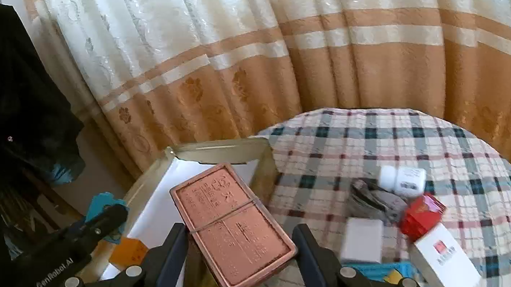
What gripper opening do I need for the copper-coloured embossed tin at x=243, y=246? 0.040 metres
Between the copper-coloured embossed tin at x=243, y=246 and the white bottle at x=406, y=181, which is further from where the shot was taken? The white bottle
